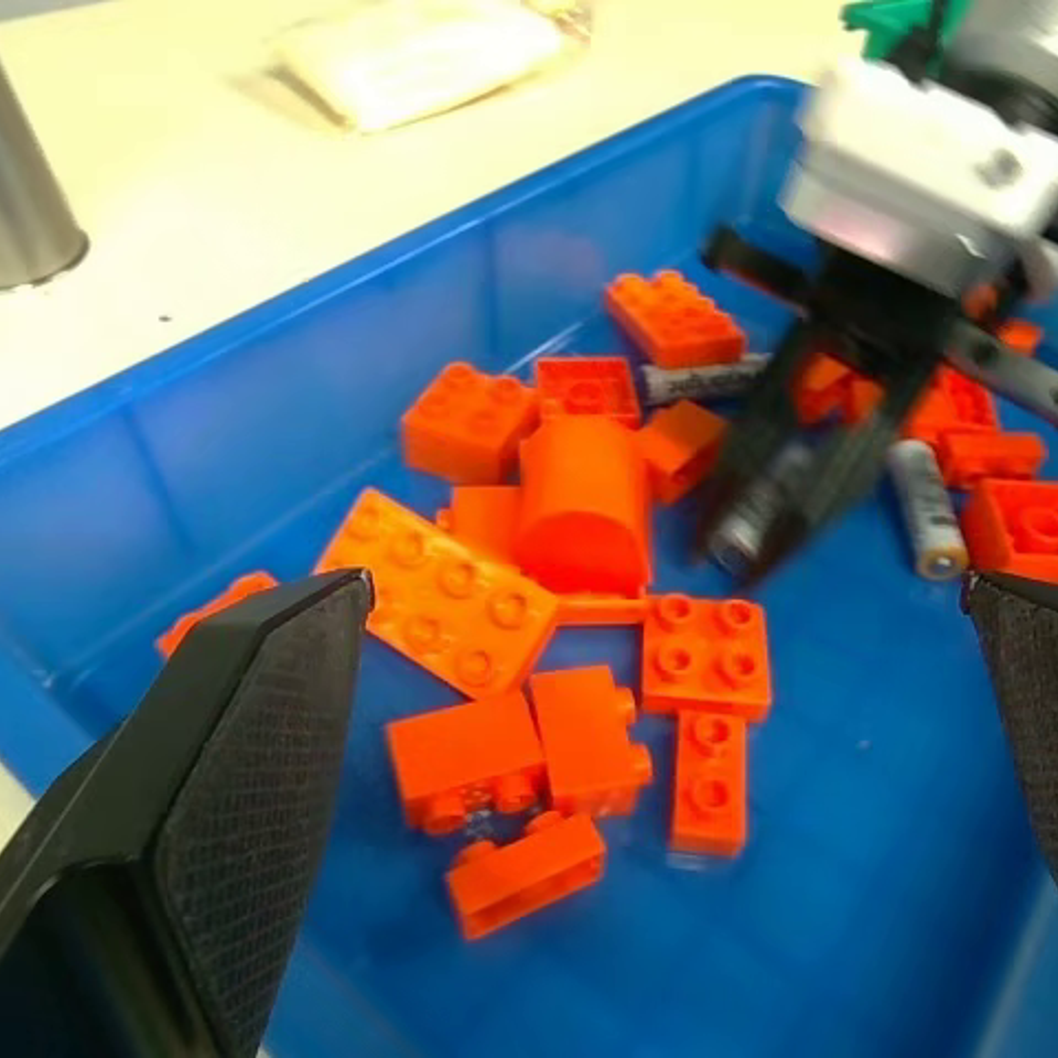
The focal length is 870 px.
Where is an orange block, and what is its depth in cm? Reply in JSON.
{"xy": [455, 611], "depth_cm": 20.5}
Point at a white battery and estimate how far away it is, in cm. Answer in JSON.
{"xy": [935, 538], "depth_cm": 23.5}
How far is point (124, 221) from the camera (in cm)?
35.7
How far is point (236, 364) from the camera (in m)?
0.21
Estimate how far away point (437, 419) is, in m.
0.25
